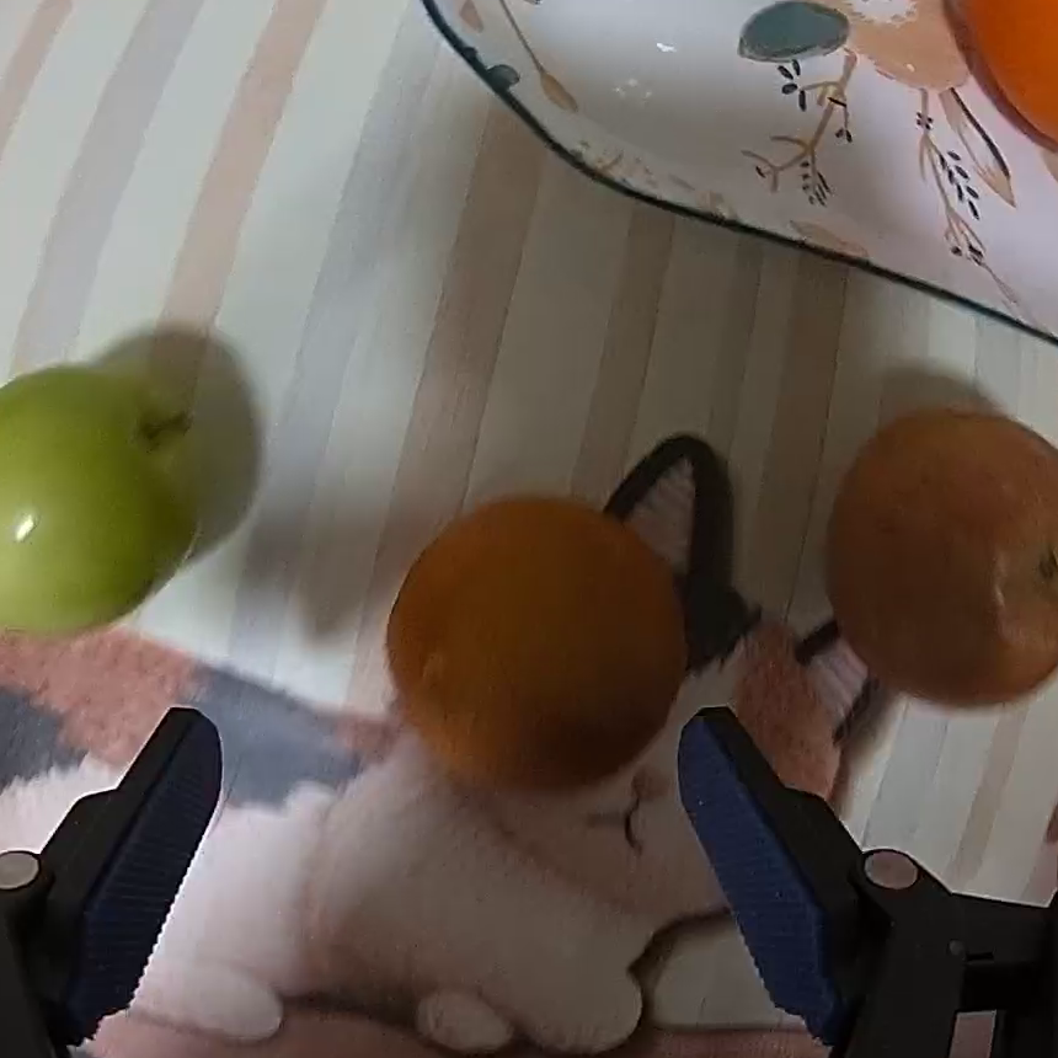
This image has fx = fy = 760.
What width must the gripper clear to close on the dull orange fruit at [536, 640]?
5.0 centimetres.
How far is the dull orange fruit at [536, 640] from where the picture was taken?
11.4 centimetres.
